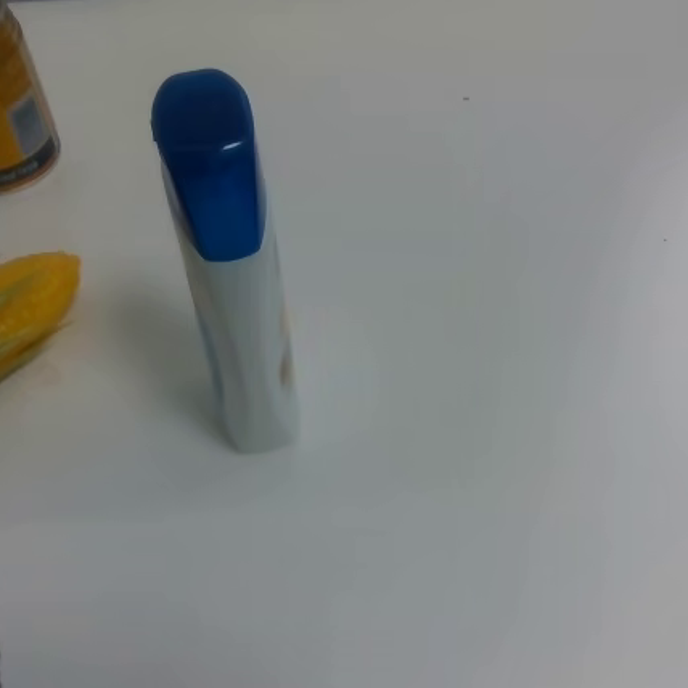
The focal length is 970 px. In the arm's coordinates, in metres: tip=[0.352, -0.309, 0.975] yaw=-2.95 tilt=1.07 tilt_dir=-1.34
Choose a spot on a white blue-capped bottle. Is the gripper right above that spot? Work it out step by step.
White blue-capped bottle: pixel (225, 264)
Where the gripper would land: below the picture
Error right in the picture ≈ -0.048 m
Error up in the picture ≈ 0.188 m
Picture right, in the arm's axes = (cos(yaw), sin(yaw)) = (cos(-2.95), sin(-2.95)) = (-0.982, -0.190)
Picture up, in the arm's axes = (-sin(yaw), cos(yaw)) = (0.190, -0.982)
Move = error right × picture right + error up × picture up = -0.048 × (-0.982, -0.190) + 0.188 × (0.190, -0.982) = (0.083, -0.175) m
New position = tip + move = (0.352, -0.309) + (0.083, -0.175) = (0.435, -0.484) m
Length of the move = √(0.083² + (-0.175)²) = 0.194 m
Lined up (within 0.02 m)? 0.194 ≥ 0.02, so no
